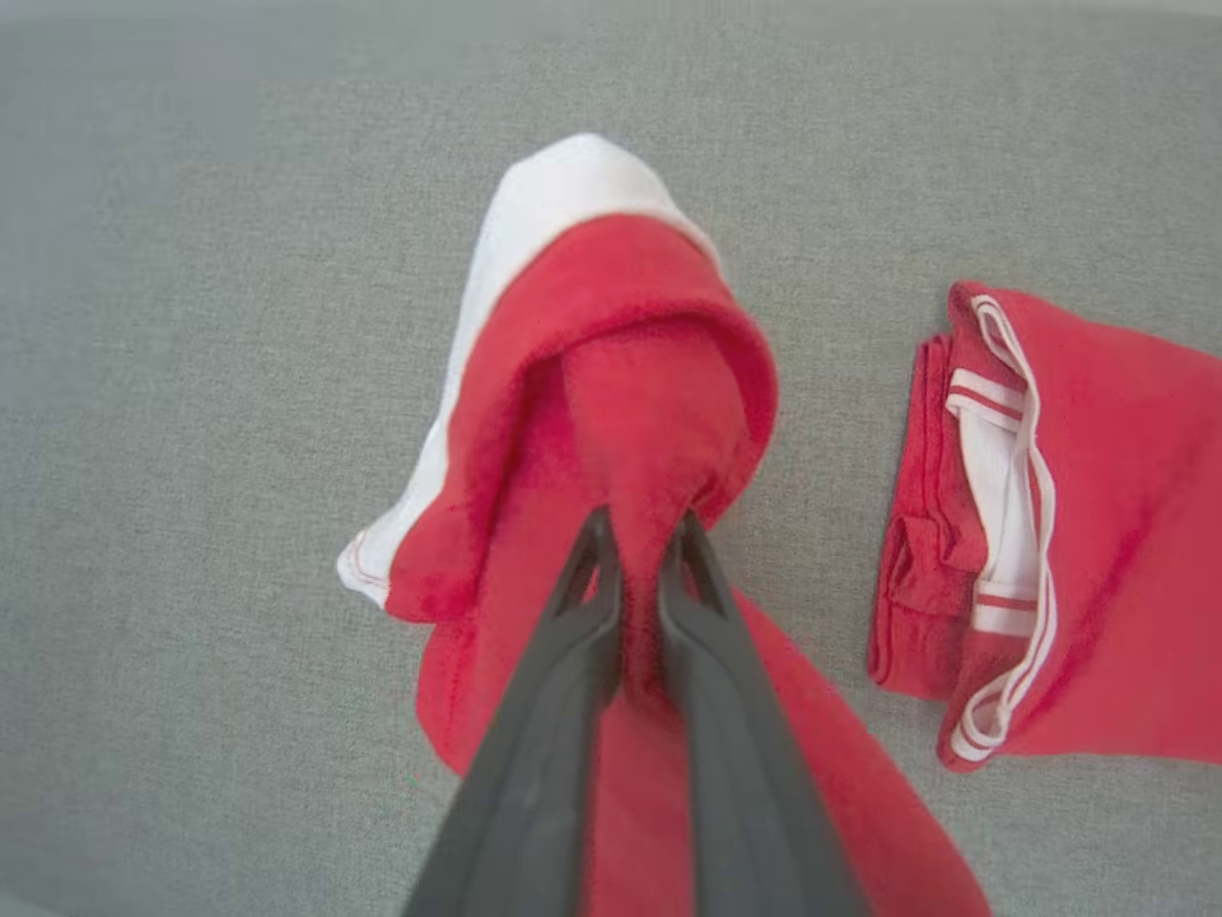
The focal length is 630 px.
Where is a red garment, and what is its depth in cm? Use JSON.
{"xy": [1169, 581], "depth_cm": 20.4}
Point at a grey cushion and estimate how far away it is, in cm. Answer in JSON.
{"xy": [168, 201], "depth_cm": 29.6}
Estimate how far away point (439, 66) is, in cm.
31.6
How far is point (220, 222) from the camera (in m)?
0.29
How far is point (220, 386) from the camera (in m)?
0.27
